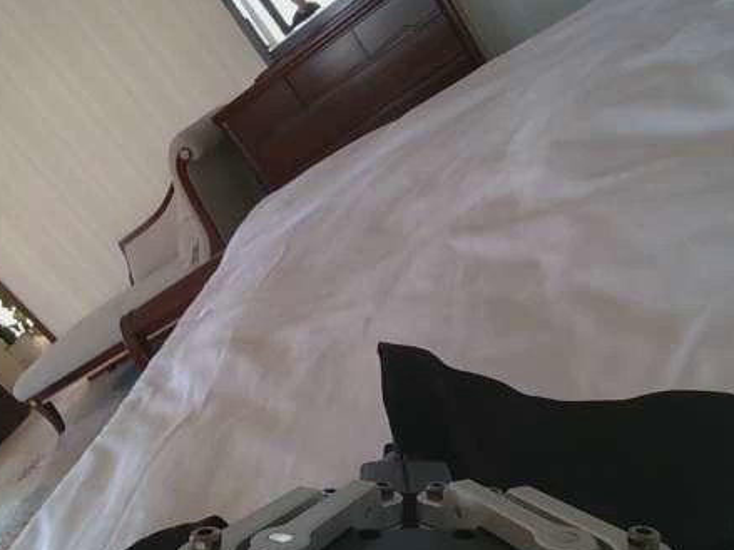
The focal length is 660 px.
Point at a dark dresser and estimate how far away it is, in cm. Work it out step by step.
Position in the image: (400, 42)
Edge pixels: (236, 142), (454, 8)
Apparent size = √((454 - 236)² + (142 - 8)²) = 256 px
Real size ≈ 113.1 cm
Distance = focal length × real size / apparent size = 660 × 113.1 / 256 = 291.6 cm
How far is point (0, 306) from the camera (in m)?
5.353
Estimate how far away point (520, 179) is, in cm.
63.5
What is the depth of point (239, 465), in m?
0.519
